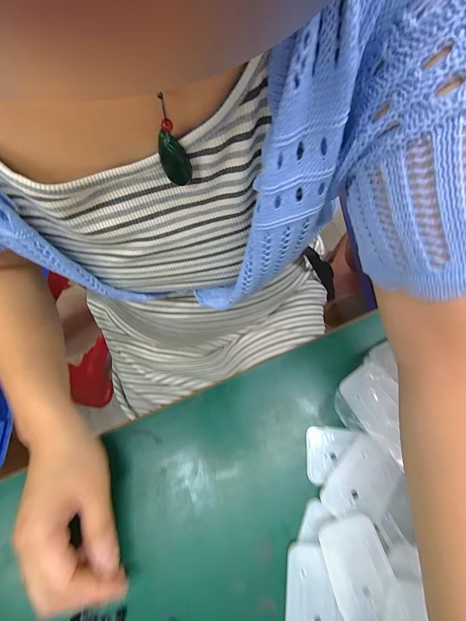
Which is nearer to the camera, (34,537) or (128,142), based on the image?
(128,142)

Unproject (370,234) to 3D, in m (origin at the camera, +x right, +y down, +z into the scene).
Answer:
(0.078, -0.043, 0.166)

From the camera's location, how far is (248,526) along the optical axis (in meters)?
0.237

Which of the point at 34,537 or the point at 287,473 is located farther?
the point at 287,473

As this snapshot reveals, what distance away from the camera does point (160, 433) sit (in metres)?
0.267

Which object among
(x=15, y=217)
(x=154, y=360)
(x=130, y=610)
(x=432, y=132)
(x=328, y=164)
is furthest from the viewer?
(x=154, y=360)

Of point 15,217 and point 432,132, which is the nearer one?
point 432,132

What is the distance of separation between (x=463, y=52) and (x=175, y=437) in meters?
0.296

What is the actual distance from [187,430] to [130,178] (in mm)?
212

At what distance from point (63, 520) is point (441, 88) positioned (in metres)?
0.313

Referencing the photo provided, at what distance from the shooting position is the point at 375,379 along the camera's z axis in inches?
10.02

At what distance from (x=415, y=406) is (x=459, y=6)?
179 mm

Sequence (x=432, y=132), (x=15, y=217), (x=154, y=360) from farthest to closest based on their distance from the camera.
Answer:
1. (x=154, y=360)
2. (x=15, y=217)
3. (x=432, y=132)

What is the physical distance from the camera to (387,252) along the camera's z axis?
0.158m

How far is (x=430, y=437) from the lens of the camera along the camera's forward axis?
15.7cm

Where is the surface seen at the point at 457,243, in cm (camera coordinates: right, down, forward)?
(10.1, -3.0, 13.2)

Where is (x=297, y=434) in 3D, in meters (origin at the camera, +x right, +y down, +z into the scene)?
(0.058, 0.112, 0.263)

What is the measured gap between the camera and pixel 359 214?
0.173 m

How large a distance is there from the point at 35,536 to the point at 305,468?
0.201m

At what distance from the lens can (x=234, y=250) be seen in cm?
23.1

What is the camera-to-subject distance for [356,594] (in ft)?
0.684

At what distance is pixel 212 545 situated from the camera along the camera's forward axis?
23.3cm
